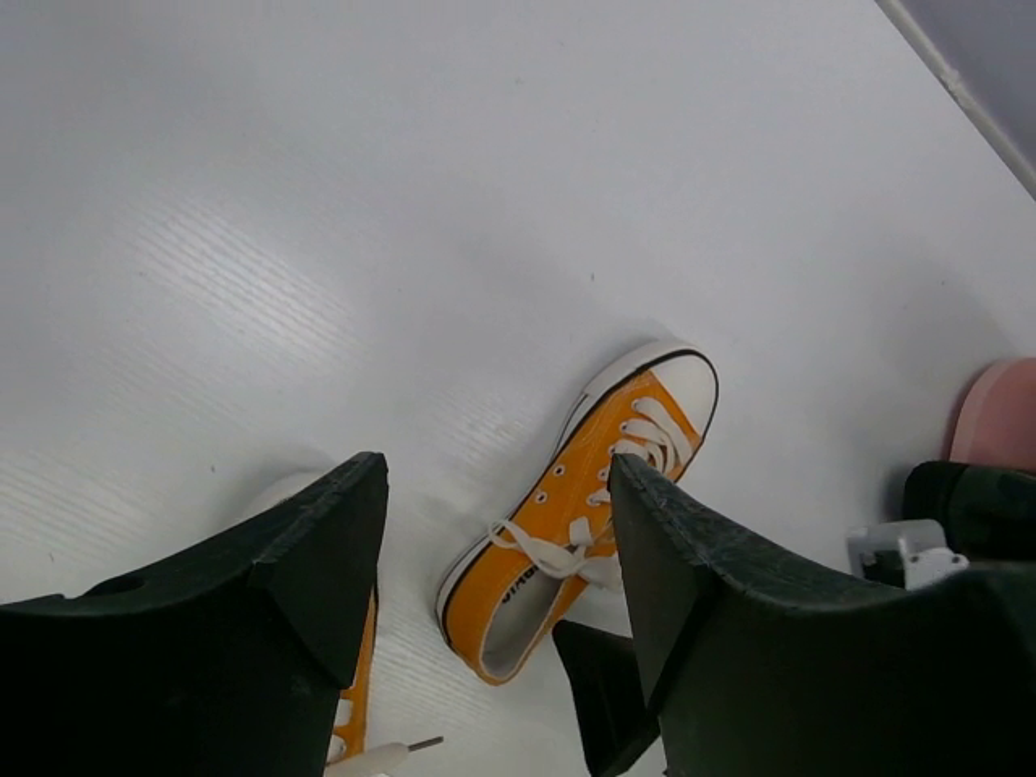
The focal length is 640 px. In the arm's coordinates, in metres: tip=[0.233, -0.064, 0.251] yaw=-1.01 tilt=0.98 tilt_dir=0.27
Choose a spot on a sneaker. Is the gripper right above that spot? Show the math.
Sneaker: pixel (649, 408)
Going straight down, the gripper lands at: (355, 437)
Error right in the picture ≈ 0.168 m
Error up in the picture ≈ 0.016 m
Picture right, in the arm's axes = (cos(yaw), sin(yaw)) = (cos(-1.01), sin(-1.01)) = (0.532, -0.847)
Picture up, in the arm's axes = (-sin(yaw), cos(yaw)) = (0.847, 0.532)
Move = error right × picture right + error up × picture up = 0.168 × (0.532, -0.847) + 0.016 × (0.847, 0.532) = (0.103, -0.134) m
Goal = tip + move = (0.233, -0.064) + (0.103, -0.134) = (0.336, -0.198) m
Length of the move = √(0.103² + (-0.134)²) = 0.169 m
Lined up (within 0.02 m)? 0.169 ≥ 0.02, so no
